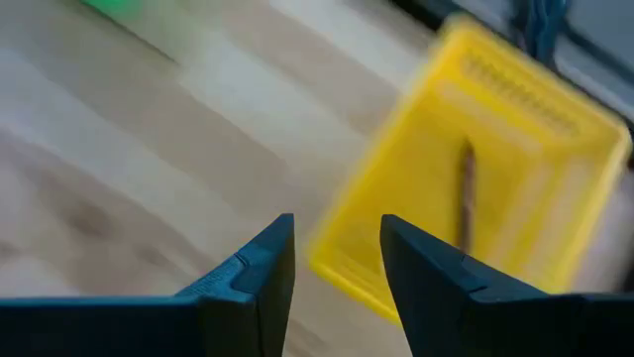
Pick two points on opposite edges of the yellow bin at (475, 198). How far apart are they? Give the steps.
Physical size: about 11.7 cm
Opposite edges: (377, 136), (577, 263)
Apparent size = sqrt((577 - 377)^2 + (263 - 136)^2) = 237 px
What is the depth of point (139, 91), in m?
0.21
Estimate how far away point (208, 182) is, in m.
0.20
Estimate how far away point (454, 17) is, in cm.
22.2
